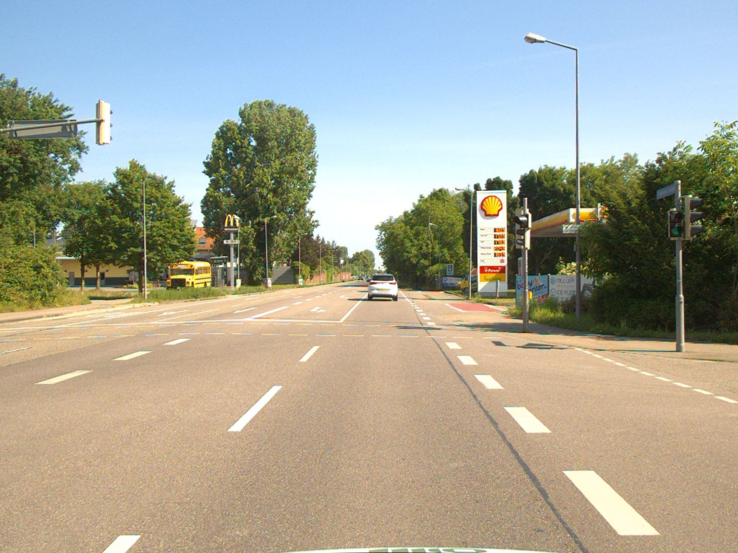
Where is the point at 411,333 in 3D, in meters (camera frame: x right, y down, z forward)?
(1.12, 1.45, 19.79)

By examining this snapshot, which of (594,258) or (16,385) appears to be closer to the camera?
(16,385)

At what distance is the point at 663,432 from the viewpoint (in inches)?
282

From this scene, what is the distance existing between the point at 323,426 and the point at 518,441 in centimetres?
199

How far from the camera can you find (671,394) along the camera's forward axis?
31.3ft

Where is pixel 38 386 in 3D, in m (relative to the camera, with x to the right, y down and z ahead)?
(-4.49, 1.43, 10.25)

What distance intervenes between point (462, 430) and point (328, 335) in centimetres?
1166

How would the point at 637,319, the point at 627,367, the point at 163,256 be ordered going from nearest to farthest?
the point at 627,367
the point at 637,319
the point at 163,256

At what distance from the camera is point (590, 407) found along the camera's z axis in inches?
341

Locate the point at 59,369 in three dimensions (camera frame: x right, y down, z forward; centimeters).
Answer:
(-501, 144, 1223)

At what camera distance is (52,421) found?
7.86 metres

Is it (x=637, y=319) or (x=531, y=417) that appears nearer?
(x=531, y=417)

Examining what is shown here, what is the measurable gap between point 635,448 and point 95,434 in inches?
197

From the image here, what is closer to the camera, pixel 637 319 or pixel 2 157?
pixel 637 319

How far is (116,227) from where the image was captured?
54.5 m

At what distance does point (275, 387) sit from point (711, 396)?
18.8 ft

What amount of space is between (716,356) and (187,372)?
396 inches

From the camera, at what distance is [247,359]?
13514mm

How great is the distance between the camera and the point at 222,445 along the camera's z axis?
6.70 m

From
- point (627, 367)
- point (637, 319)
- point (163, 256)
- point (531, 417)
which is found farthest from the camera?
point (163, 256)

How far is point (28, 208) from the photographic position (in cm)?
4984

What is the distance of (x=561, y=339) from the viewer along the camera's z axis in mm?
18368

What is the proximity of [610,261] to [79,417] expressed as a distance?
710 inches
